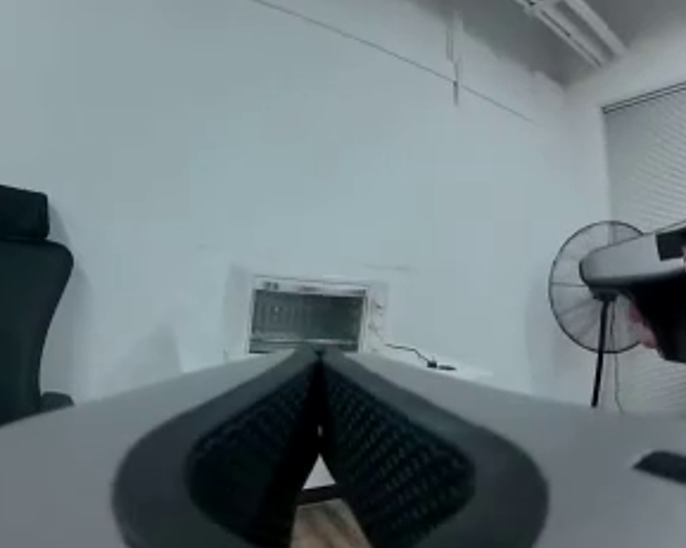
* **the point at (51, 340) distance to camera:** 0.99 m.
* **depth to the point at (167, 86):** 1.08 m.
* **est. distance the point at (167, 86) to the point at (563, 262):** 2.28 m.
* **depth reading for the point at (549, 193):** 2.33 m.
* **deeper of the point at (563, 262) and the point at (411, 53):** The point at (563, 262).
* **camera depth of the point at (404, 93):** 1.63 m.
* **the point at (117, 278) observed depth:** 1.09 m.
